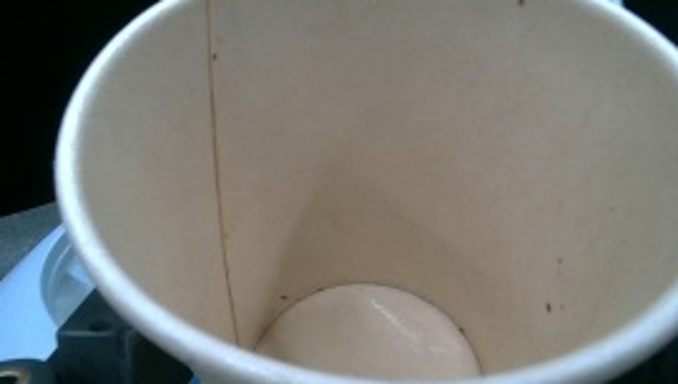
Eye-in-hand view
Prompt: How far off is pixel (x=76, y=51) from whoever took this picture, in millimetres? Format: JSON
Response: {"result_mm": 1269}

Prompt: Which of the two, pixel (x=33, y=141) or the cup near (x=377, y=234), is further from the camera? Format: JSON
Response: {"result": "pixel (x=33, y=141)"}

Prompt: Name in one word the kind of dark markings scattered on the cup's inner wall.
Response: Specks

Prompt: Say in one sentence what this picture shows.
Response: It shows a close view down into an empty paper cup with a few dark specks inside.

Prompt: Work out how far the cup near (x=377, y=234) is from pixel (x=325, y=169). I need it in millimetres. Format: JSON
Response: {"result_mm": 30}

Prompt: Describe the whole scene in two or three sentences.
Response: A paper cup with a pale rim fills most of the view, its beige inside showing a vertical brown seam on the left and a round bottom. Small dark specks dot the inner surface. Behind it the background is mostly black, with a white rounded object and a dark mechanical-looking part at the lower left.

